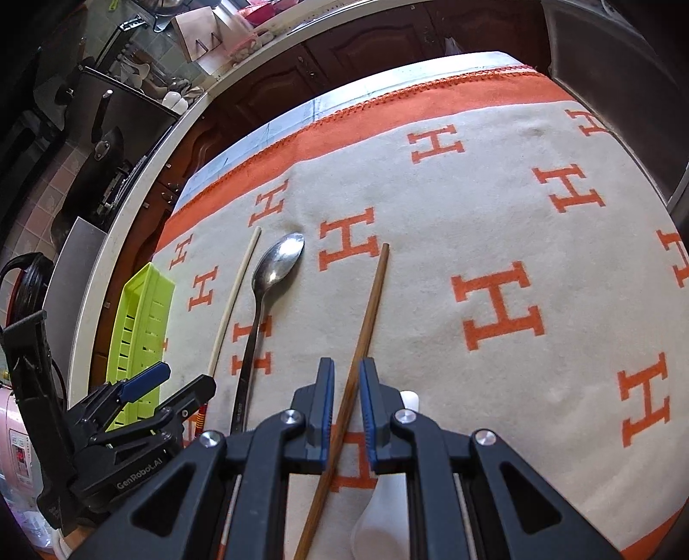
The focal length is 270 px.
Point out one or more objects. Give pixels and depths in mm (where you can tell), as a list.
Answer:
- brown chopstick (370, 302): 159 mm
- white spoon (379, 526)
- lime green slotted tray (142, 310): 241 mm
- pink appliance (17, 452)
- metal spoon (267, 280): 197 mm

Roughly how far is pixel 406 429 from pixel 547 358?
91 millimetres

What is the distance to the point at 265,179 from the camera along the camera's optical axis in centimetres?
28.1

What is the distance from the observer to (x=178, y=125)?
489mm

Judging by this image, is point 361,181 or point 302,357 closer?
point 302,357

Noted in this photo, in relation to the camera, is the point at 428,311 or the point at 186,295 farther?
the point at 186,295

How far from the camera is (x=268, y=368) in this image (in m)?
0.178

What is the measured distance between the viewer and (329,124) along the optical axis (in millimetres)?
270

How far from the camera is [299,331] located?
0.178 meters

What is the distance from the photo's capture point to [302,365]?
0.167 meters

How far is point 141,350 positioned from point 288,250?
8.34 inches

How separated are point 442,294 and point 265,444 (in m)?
0.120

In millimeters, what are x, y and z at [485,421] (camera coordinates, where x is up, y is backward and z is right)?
(-63, -108, 70)

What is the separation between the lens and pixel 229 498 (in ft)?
0.178

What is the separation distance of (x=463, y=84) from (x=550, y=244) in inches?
9.06

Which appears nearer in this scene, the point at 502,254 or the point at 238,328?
the point at 502,254

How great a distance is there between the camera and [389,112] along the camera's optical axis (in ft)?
0.763

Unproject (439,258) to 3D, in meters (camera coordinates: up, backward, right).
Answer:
(0.023, -0.152, 0.057)
